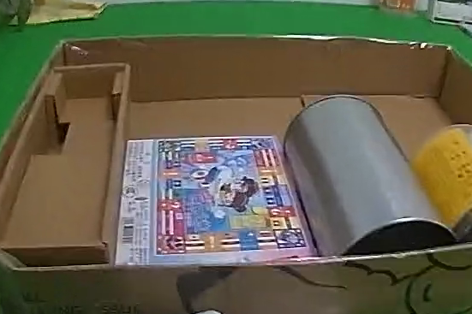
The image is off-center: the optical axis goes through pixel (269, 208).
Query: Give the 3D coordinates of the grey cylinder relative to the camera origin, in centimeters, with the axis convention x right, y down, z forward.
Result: (5.2, -2.0, 32.3)
